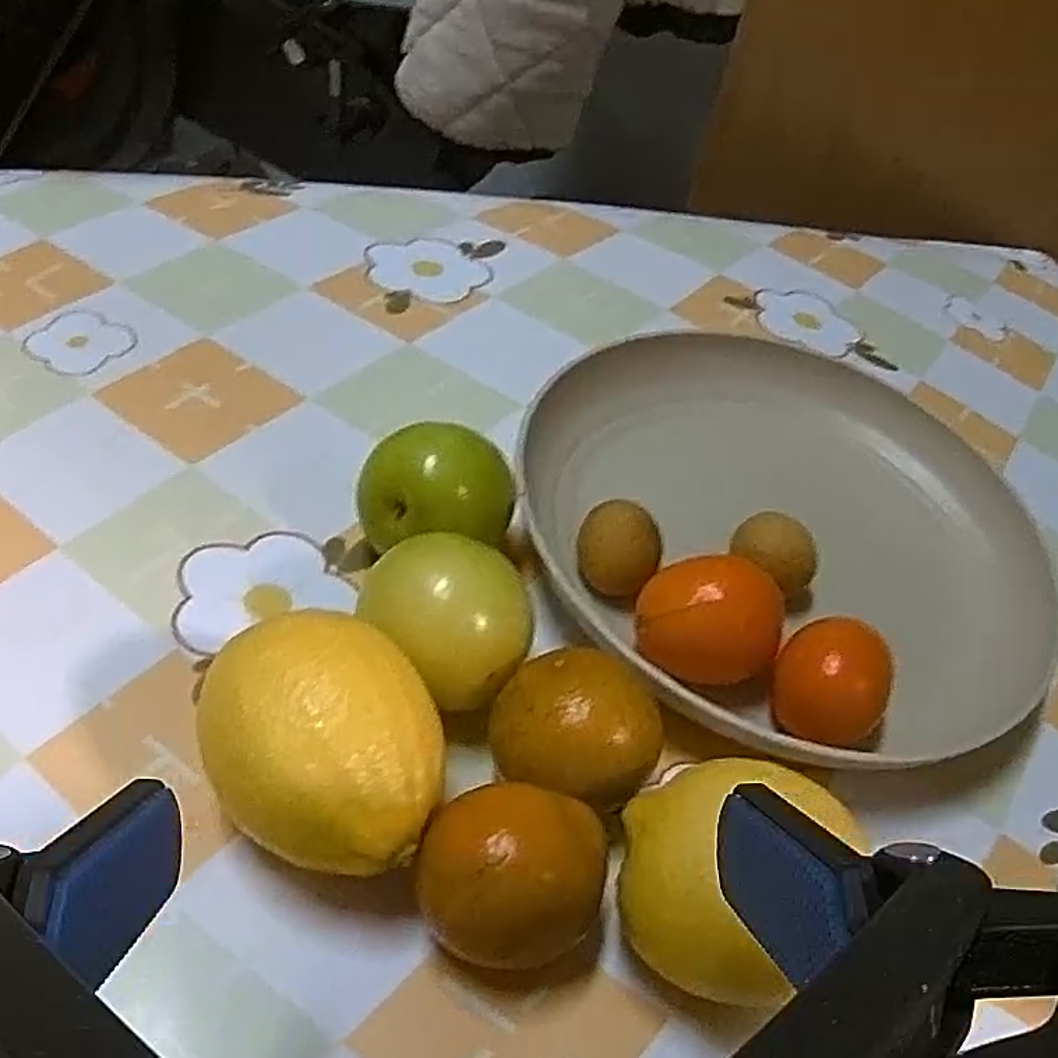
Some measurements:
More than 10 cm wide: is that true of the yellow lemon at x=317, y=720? No
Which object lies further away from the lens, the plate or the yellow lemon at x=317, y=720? The plate
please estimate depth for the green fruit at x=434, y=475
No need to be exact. 30 cm
